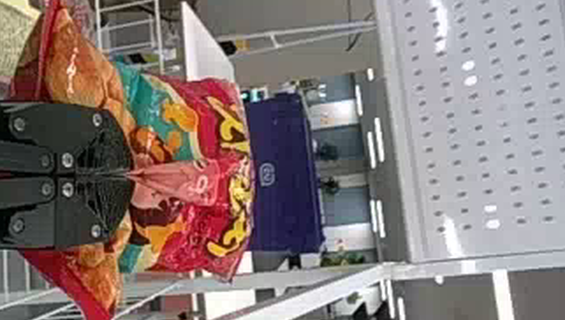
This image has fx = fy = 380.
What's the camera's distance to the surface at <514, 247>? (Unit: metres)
0.376 m or so.
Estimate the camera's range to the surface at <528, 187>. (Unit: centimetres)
The surface at <528, 187> sits about 38.0 cm away.
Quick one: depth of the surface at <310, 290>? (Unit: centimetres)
Maybe 29.2 cm.
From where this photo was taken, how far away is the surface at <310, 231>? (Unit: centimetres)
The depth is 121.8 cm.
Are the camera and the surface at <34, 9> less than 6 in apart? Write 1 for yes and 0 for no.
0
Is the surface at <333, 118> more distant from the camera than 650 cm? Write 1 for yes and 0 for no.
1
